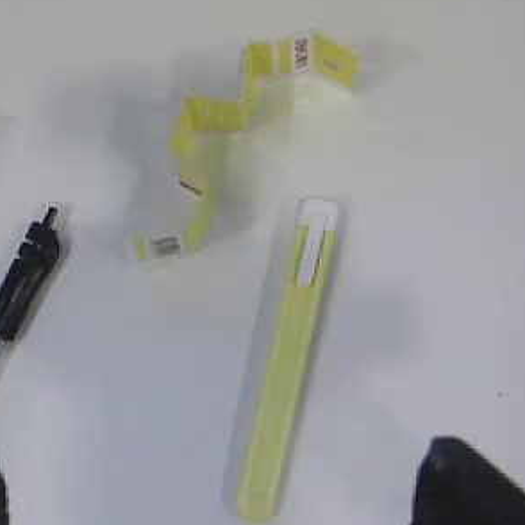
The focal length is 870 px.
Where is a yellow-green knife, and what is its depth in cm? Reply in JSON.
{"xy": [313, 243], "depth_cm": 34.5}
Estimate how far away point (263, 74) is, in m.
0.366
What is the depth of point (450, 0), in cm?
37.4
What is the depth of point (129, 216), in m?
0.369
